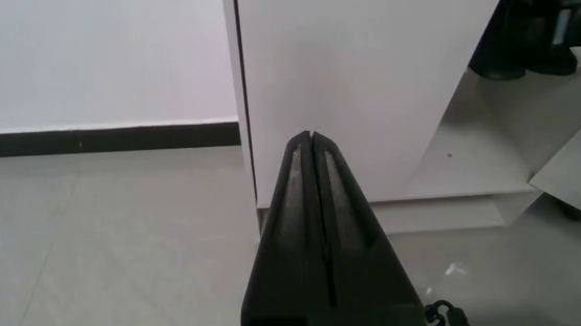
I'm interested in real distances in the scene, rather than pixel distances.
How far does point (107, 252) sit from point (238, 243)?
20.7 centimetres

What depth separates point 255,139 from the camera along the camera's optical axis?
1.137 feet

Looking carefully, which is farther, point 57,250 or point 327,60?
point 57,250

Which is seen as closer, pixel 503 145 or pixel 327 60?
pixel 327 60

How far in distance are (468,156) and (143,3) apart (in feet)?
1.68

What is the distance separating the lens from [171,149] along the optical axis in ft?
2.12

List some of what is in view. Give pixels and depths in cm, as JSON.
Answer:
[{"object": "floor", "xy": [85, 238], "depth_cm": 54.5}]

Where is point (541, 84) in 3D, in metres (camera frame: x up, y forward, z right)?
(0.107, 0.465, 0.341)

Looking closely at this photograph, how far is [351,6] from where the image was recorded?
0.824 feet

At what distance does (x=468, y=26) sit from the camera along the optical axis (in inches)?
10.75

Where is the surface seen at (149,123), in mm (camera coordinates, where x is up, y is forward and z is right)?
(72, 606, -254)

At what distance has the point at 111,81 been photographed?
21.23 inches

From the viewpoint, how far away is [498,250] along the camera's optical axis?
21.90 inches

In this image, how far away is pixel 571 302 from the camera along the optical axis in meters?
0.51

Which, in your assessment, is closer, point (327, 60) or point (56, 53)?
point (327, 60)

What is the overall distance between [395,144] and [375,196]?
101mm

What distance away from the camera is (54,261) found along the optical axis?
20.56 inches

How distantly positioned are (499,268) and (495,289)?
3.7 cm
